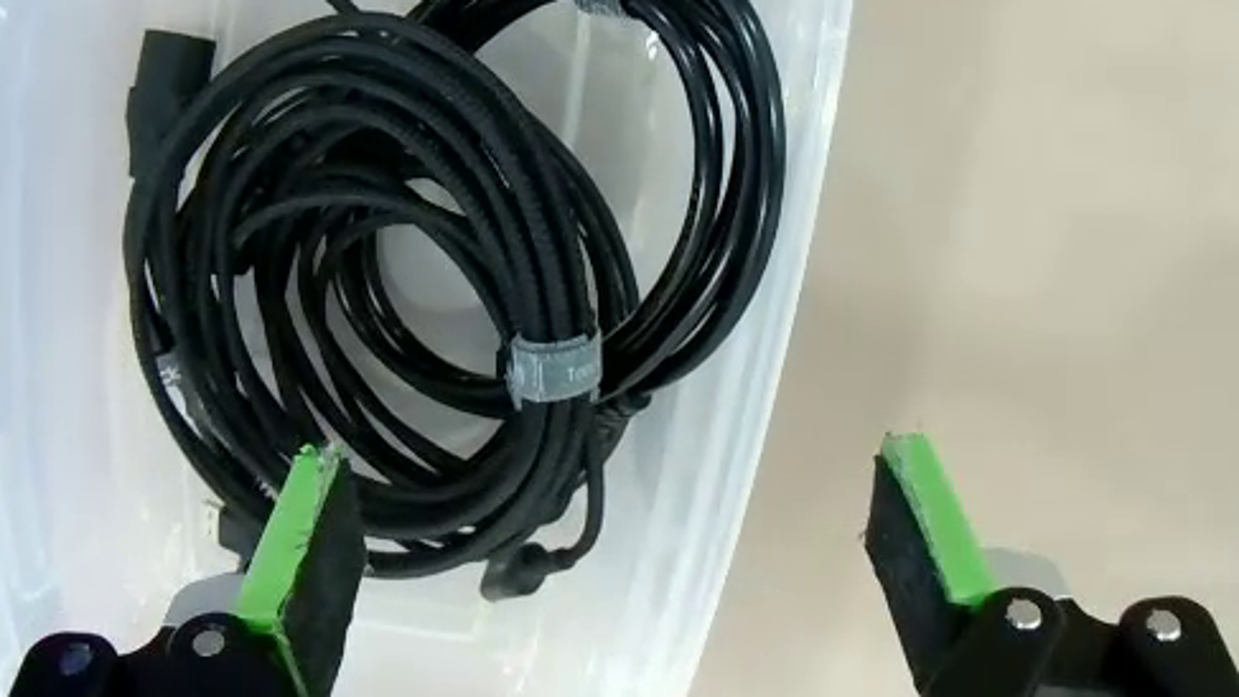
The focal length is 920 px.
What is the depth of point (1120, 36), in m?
0.290
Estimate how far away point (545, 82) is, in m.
0.275
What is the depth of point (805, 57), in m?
0.175
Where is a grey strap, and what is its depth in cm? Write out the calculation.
Pixel: (553, 372)
Endpoints: (507, 371), (601, 368)
Size in pixels = √((601 − 507)² + (371 − 368)²) = 94 px
Actual size ≈ 2.2 cm
Depth = focal length × actual size ÷ size in pixels = 920 × 2.2 ÷ 94 = 21.5 cm
